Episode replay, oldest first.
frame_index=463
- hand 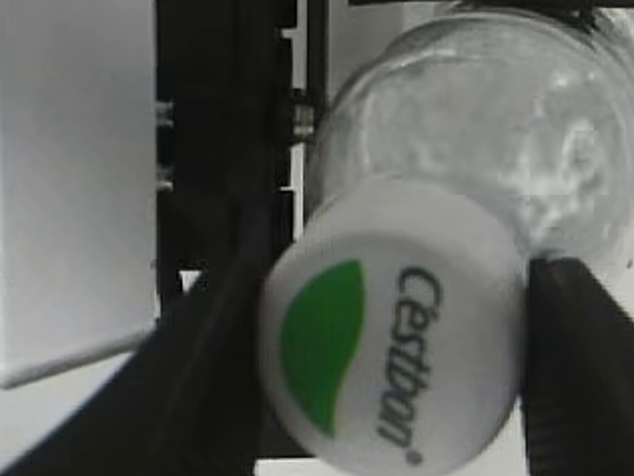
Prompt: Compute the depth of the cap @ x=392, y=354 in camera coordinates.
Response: Approx. 11.0 centimeters

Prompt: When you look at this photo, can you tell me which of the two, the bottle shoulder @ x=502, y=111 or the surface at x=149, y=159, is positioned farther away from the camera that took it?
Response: The bottle shoulder @ x=502, y=111

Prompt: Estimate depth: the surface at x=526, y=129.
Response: Approx. 16.5 centimeters

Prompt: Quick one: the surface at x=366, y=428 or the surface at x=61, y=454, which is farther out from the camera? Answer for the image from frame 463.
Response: The surface at x=366, y=428

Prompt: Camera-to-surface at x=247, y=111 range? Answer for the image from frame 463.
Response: Approx. 18.8 centimeters

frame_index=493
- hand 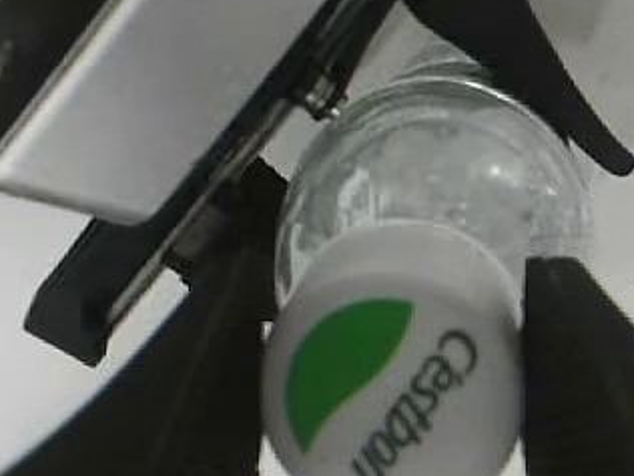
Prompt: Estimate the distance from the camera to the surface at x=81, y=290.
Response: Approx. 22.2 centimeters

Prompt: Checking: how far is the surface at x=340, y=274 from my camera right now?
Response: Approx. 10.7 centimeters

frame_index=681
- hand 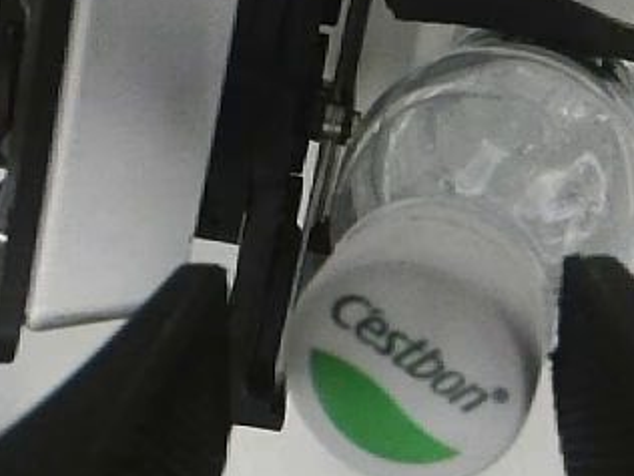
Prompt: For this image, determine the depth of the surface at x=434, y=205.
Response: Approx. 12.6 centimeters

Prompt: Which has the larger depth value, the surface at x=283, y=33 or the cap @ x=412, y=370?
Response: The surface at x=283, y=33

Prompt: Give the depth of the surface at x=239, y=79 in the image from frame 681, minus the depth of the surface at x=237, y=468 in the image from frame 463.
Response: 8.5 centimeters

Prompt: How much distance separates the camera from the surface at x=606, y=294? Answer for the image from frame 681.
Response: Approx. 10.5 centimeters

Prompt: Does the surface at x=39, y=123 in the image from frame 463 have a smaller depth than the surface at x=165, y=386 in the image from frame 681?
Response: Nope

